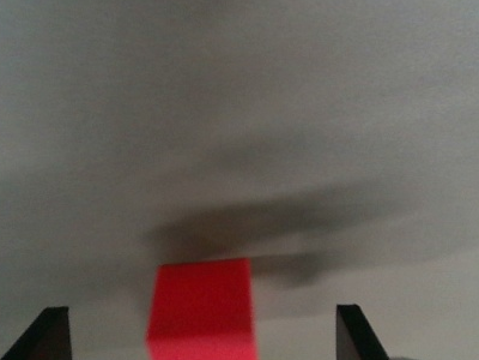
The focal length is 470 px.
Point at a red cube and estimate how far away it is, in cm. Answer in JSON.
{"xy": [200, 337], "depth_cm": 15.4}
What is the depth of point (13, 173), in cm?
15.9
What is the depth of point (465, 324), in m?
0.198
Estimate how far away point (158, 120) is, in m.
0.149
